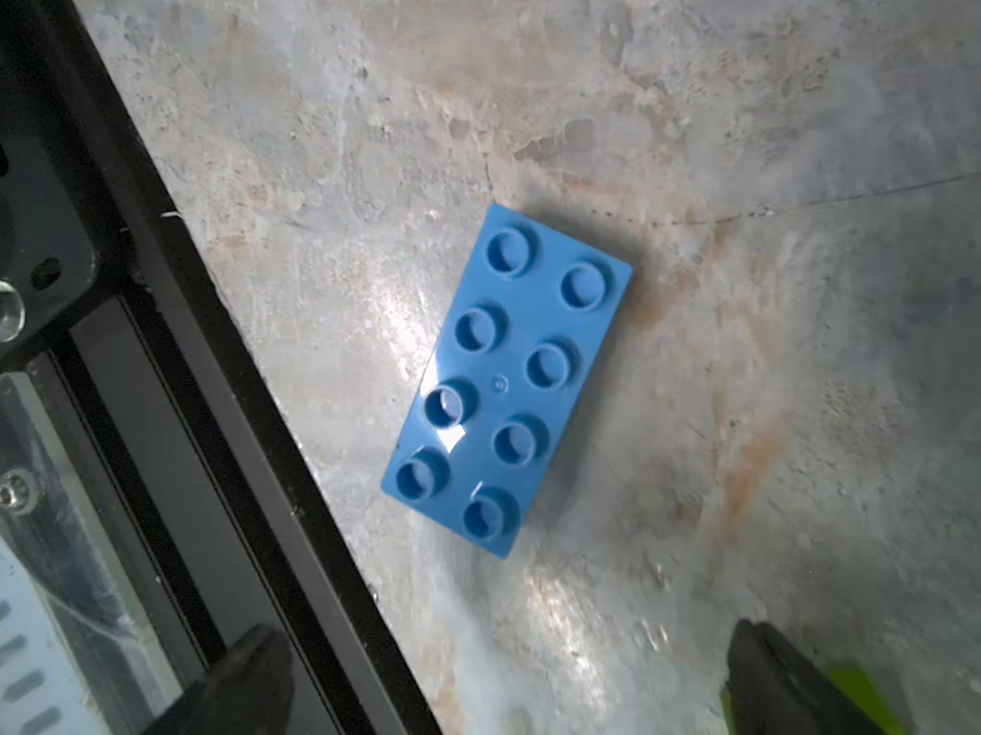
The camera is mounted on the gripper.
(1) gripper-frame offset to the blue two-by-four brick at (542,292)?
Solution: right by 0.3 in, up by 1.8 in, forward by 1.6 in
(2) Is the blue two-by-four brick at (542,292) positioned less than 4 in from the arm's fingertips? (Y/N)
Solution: Y
